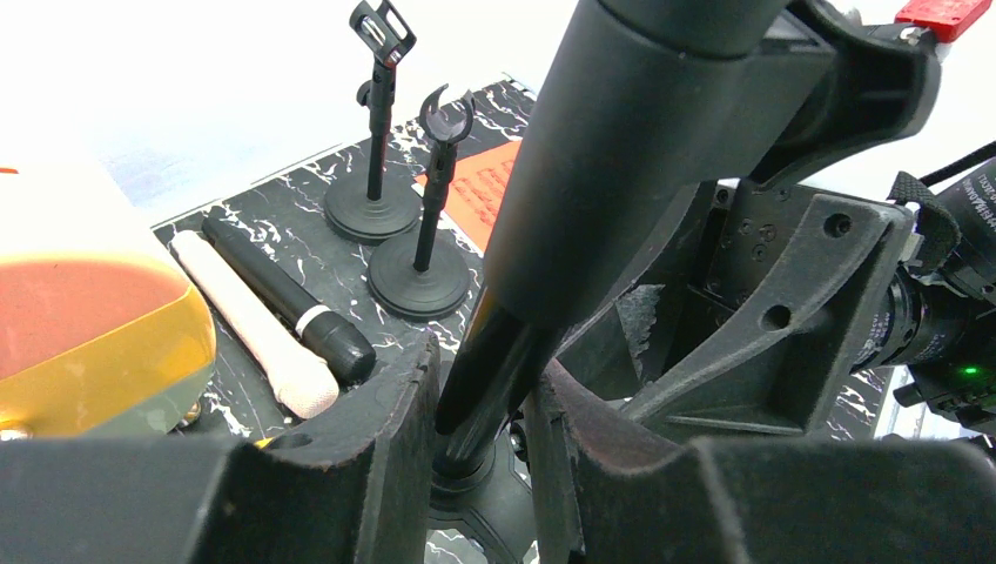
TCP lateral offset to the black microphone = left: 0.139 m
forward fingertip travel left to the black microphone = 0.174 m
